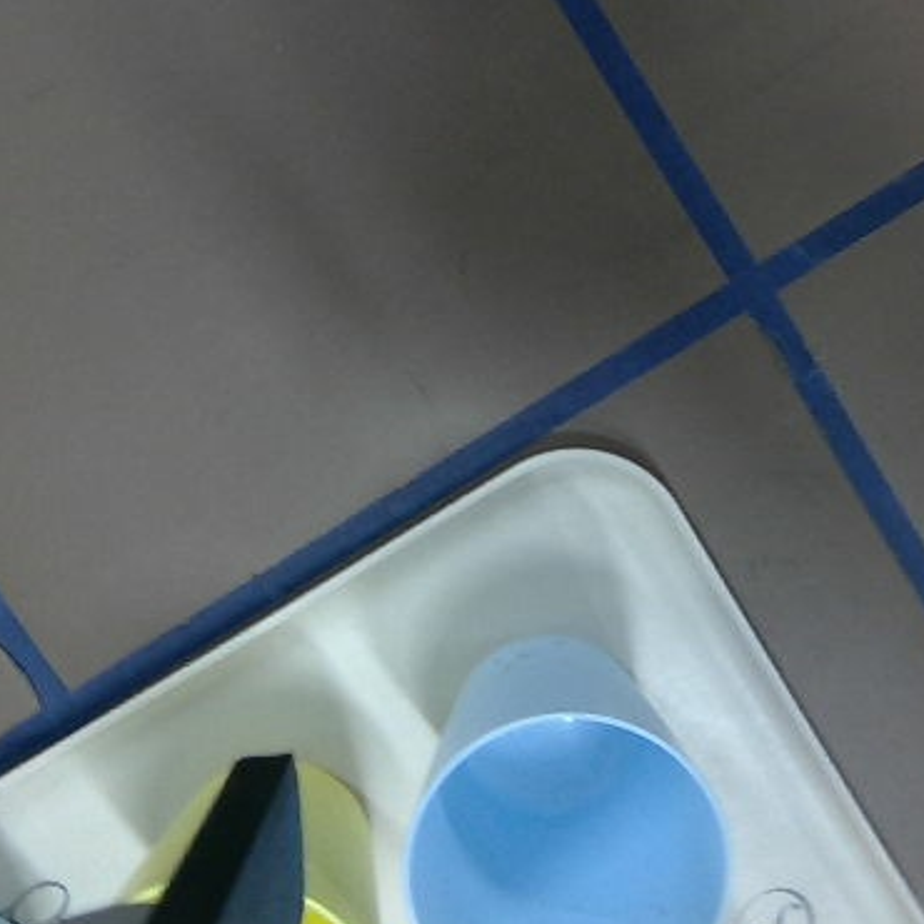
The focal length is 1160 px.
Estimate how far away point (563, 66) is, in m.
0.33
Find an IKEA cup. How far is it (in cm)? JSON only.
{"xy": [568, 830], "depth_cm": 32.5}
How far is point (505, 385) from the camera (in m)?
0.34
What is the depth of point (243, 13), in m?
0.32
